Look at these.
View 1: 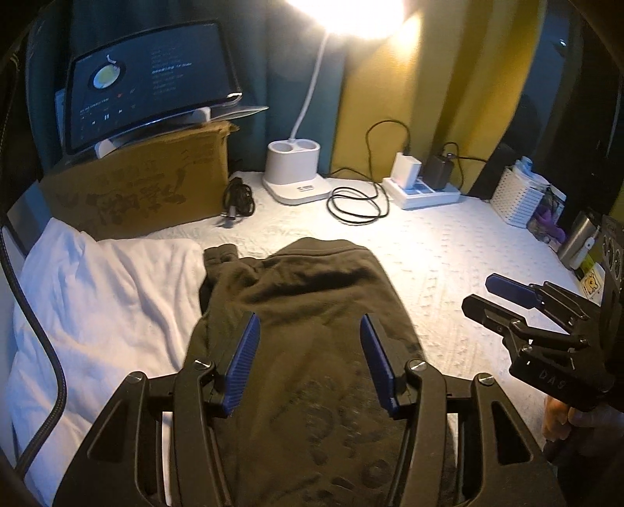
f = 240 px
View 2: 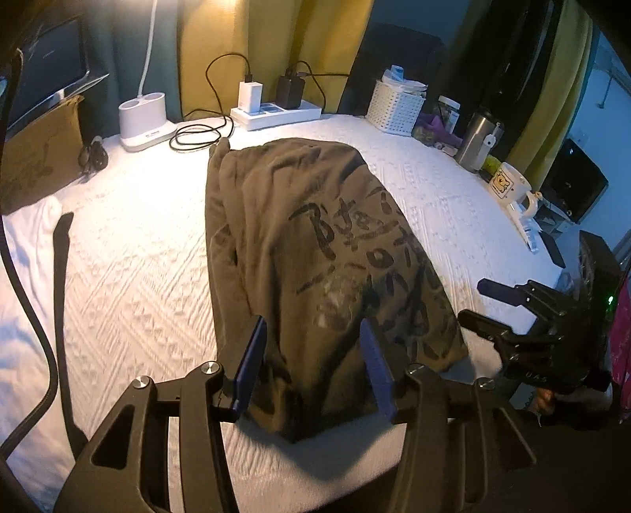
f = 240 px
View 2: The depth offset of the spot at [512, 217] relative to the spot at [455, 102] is -0.116 m.
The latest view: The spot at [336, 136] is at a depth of 0.422 m.
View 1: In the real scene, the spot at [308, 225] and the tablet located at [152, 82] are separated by 0.298 m, point to point.
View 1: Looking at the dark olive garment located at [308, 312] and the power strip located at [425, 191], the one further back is the power strip.
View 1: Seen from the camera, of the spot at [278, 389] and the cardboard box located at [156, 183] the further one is the cardboard box located at [156, 183].
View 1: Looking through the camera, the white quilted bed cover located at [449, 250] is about 0.334 m away.
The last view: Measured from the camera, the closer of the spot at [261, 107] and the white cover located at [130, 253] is the white cover located at [130, 253].
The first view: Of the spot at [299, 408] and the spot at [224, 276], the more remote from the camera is the spot at [224, 276].
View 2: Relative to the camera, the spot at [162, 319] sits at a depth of 0.163 m.
